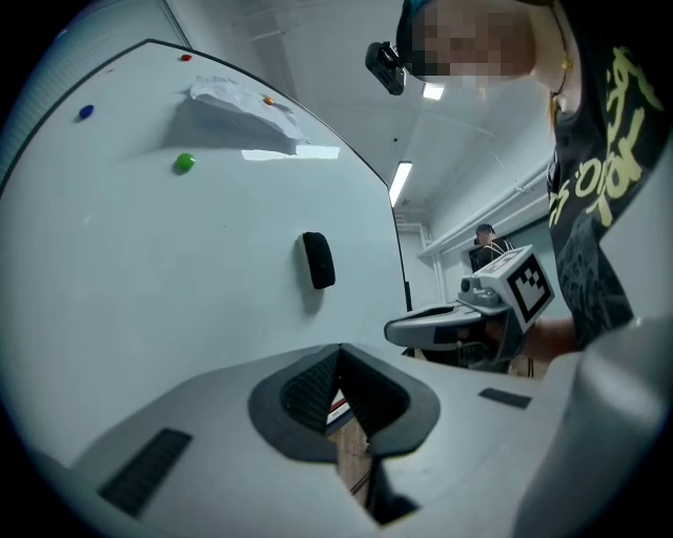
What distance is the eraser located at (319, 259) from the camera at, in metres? Somewhere near 0.29 metres.
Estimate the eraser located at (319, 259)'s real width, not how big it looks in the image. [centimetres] Roughly 5 centimetres.
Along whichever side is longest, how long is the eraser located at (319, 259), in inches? 4 inches or so.
